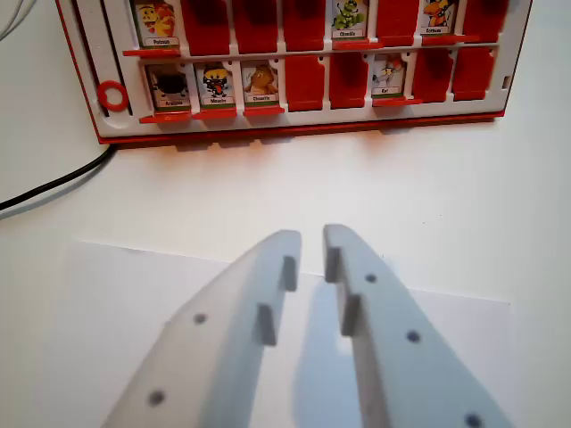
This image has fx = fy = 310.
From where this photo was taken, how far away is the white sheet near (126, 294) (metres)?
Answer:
0.200 metres.
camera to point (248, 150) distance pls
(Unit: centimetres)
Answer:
23.8 centimetres.
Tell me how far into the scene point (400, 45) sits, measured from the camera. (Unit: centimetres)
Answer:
21.2 centimetres.
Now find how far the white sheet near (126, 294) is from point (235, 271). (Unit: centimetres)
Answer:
15.6 centimetres.
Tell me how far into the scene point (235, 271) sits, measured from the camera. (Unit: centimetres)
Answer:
8.0 centimetres.
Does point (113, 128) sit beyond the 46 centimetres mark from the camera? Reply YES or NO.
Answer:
NO.
